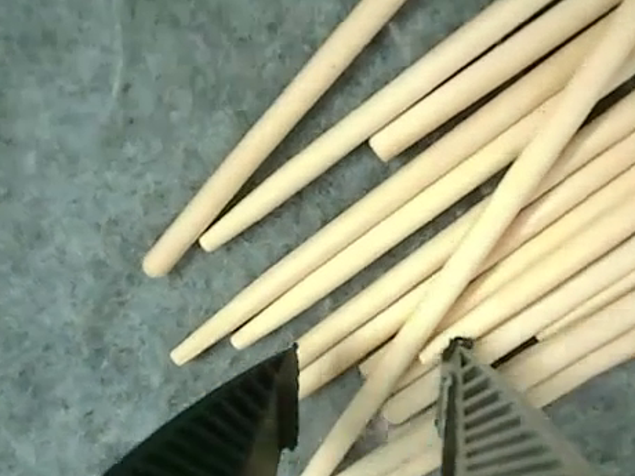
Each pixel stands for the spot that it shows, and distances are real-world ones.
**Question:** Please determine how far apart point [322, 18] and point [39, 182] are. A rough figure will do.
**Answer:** Somewhere around 7 cm.

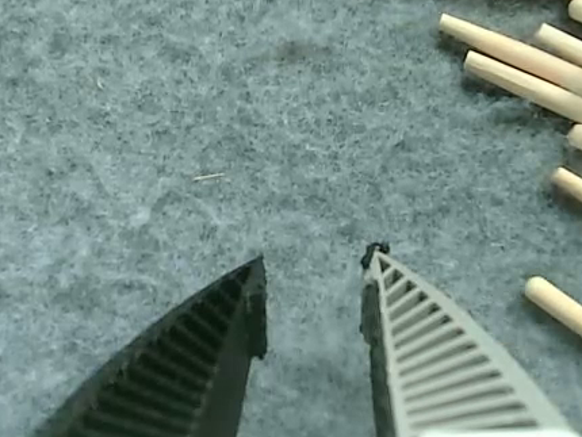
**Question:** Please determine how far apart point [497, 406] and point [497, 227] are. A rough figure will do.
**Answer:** Somewhere around 7 cm.

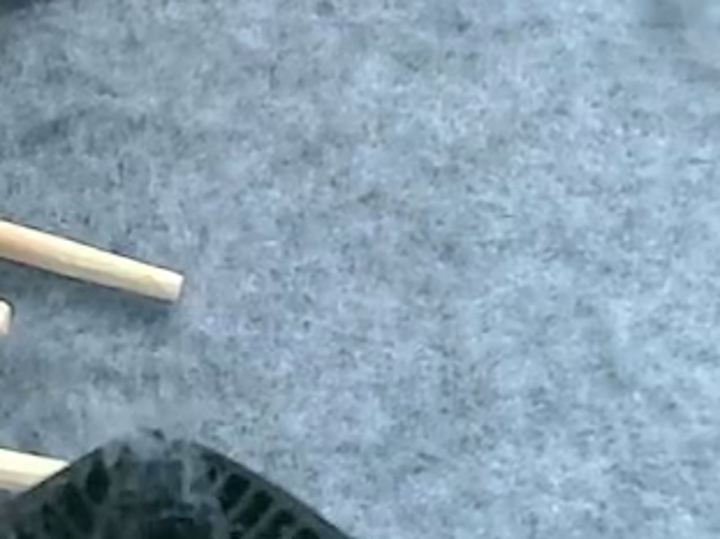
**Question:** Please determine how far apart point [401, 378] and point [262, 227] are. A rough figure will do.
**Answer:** Somewhere around 3 cm.

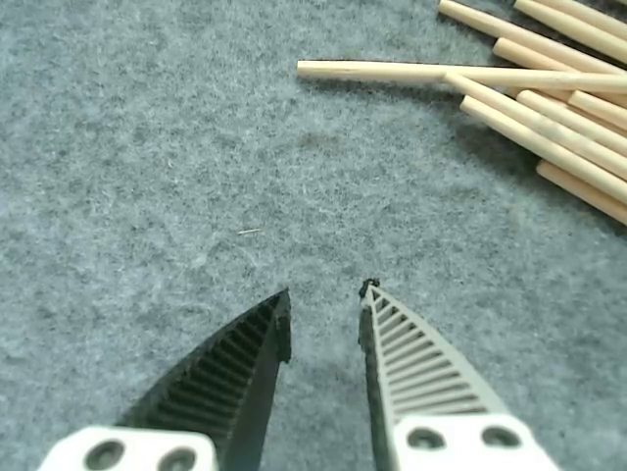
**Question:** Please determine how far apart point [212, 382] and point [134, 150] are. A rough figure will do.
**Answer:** Somewhere around 10 cm.

